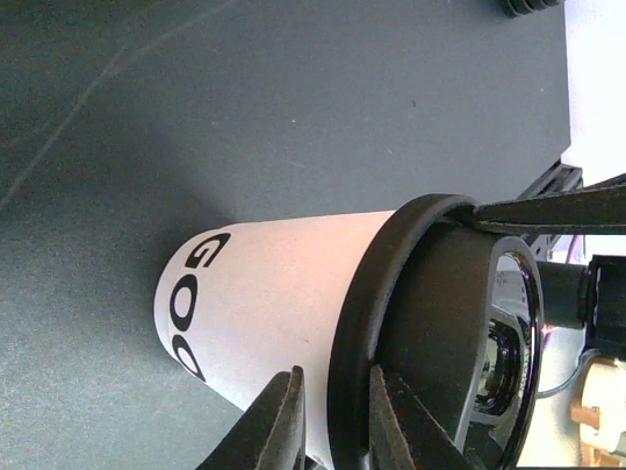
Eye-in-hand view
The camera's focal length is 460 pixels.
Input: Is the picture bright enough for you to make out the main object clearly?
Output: Yes, the lighting is good enough to see the main object clearly.
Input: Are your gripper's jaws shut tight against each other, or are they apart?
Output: My gripper's jaws are apart, not shut against each other.
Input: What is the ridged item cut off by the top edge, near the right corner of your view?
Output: A black, ridged, rounded object
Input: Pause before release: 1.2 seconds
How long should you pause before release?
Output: The pause before release should be 1.2 seconds.
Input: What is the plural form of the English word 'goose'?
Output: The plural of 'goose' is 'geese'.
Input: what is distance of the black lid at x=424, y=340 to the camera
(Unit: cm) Leave out the unit.
Output: 9.2
